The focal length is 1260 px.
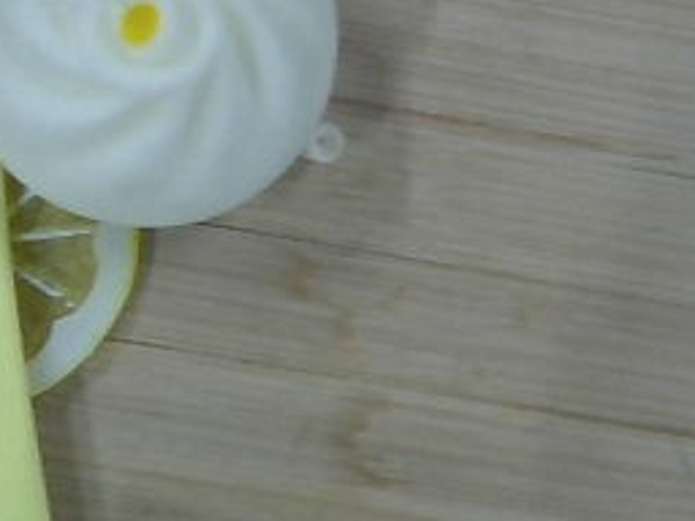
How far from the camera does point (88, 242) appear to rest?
21.8cm

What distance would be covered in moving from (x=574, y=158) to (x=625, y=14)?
0.088 ft

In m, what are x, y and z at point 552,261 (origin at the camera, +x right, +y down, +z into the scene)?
(0.036, 0.000, 0.223)

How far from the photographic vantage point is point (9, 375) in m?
0.21

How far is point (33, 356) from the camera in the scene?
0.22 m

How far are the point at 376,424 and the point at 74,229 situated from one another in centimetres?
6.3

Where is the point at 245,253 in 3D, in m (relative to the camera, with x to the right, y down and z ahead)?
(-0.018, -0.001, 0.222)

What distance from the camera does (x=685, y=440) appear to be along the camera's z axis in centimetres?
22.6

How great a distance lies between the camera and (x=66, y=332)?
219mm

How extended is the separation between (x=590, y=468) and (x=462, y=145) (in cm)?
6.2

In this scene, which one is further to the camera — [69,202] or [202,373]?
[202,373]

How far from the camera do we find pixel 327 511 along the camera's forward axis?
22.6 centimetres

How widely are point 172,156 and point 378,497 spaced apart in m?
0.08

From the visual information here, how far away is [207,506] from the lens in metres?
0.23

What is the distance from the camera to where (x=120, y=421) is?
22.5 centimetres

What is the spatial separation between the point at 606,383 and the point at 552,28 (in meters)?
0.06

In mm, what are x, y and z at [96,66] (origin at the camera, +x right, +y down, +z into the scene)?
(-36, -28, 181)

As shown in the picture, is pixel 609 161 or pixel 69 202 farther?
pixel 609 161

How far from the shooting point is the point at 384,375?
22.4 centimetres

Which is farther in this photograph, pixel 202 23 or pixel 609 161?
pixel 609 161
